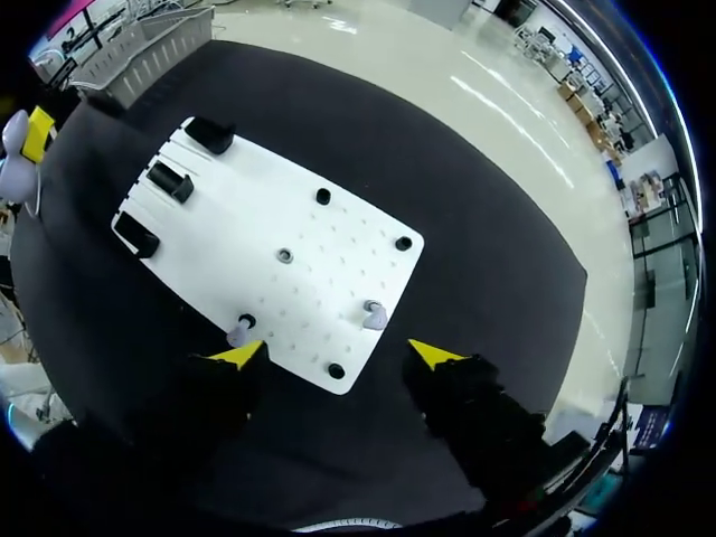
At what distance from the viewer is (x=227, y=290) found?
0.177m

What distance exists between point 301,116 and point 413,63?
170mm

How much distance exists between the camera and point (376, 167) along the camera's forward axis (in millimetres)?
224

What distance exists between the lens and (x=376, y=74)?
0.250m

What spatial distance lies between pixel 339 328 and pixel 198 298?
0.401 feet

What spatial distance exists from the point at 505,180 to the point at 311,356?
0.320m

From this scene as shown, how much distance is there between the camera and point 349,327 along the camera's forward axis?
0.188 m

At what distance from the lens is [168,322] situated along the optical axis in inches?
6.53

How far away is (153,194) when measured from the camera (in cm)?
17.7

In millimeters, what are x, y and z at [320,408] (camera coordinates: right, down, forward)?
(-21, 128, 175)

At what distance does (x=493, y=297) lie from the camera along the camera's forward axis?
221mm

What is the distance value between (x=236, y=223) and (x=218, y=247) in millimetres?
26

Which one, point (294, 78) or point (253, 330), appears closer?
point (253, 330)

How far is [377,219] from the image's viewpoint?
0.209m

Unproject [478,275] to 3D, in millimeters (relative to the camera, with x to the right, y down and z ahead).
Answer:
(141, 16, 221)

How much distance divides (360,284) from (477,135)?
10.53 inches

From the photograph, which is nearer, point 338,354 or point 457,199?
point 338,354

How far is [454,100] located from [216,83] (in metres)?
0.323

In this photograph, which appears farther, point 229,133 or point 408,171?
point 408,171

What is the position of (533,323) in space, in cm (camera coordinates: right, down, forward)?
(24.4, 8.1, 22.6)

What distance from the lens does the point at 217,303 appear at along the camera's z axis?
0.173 meters
